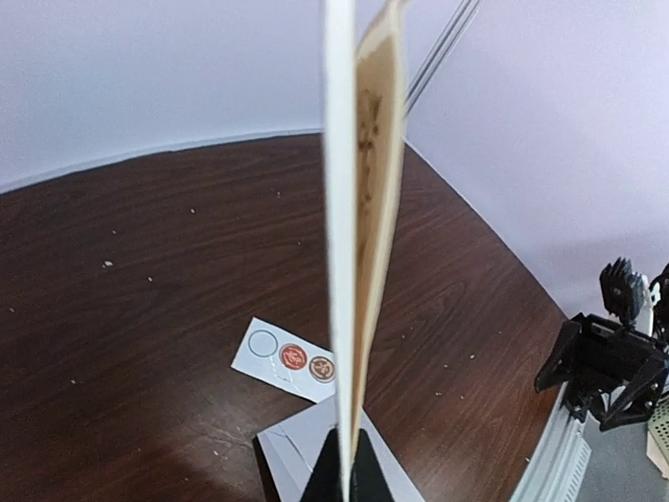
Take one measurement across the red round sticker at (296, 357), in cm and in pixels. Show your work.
Real size ~ 2.9 cm
Endpoints: (280, 357), (306, 357)
Size in the image = 306 - 280 = 26 px
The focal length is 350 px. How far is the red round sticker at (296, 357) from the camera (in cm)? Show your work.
Depth = focal length * real size / size in the image = 350 * 2.9 / 26 = 39.0 cm
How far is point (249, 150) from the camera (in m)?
0.575
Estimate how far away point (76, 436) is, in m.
0.226
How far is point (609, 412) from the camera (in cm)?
20.9
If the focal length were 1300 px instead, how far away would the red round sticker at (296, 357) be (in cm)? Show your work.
Depth = focal length * real size / size in the image = 1300 * 2.9 / 26 = 145.0 cm
